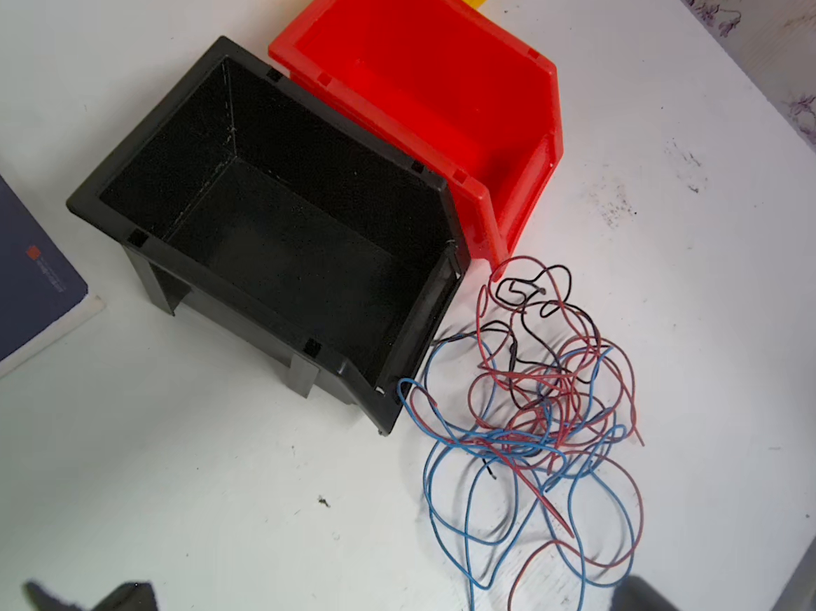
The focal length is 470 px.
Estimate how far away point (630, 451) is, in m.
0.325
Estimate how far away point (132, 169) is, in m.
0.224
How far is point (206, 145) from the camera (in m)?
0.274
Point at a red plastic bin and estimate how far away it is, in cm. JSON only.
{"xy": [389, 47], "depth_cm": 33.9}
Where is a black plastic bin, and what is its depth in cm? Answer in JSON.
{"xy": [277, 222], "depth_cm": 30.7}
